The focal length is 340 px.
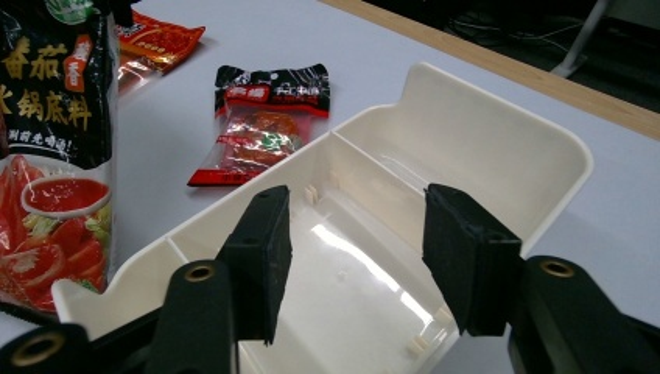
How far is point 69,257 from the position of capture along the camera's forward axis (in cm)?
19.4

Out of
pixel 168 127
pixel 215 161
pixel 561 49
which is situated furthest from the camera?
pixel 561 49

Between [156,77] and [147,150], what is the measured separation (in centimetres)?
12.2

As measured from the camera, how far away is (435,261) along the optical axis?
0.301 ft

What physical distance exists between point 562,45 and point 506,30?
0.884 ft

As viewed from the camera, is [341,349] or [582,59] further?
[582,59]

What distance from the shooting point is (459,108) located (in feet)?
0.722

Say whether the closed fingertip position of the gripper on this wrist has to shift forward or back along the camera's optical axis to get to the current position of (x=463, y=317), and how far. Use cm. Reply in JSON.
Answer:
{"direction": "back", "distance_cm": 3.6}

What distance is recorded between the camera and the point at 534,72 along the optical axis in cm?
39.7

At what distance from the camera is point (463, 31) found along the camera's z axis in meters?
1.717

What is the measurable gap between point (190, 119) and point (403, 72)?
0.233m

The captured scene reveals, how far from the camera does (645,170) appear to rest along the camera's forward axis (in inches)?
10.98

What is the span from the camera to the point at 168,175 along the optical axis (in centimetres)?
29.1

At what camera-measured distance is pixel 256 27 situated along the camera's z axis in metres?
0.453

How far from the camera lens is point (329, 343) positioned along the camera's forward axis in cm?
19.9

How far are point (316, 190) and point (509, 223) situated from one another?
0.447 feet

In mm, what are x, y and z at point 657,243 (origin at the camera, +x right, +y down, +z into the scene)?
(232, 40, 238)

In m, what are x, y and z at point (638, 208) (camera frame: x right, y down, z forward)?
(0.237, 0.016, 0.257)

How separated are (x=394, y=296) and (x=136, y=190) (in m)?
0.224

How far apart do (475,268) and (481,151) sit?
0.572 ft

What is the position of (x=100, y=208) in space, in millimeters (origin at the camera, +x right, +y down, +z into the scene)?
(-132, 12, 194)

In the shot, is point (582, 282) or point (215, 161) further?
point (215, 161)

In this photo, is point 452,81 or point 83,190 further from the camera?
point 452,81

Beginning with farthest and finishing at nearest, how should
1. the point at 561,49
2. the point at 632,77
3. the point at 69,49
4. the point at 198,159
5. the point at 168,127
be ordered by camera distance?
the point at 561,49 → the point at 632,77 → the point at 168,127 → the point at 198,159 → the point at 69,49

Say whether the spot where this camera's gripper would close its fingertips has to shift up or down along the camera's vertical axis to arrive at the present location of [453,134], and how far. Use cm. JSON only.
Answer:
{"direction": "up", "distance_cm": 4.3}

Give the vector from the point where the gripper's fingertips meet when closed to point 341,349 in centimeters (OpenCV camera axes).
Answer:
(-0.2, 8.8, 8.4)

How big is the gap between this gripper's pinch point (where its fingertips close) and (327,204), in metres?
0.149
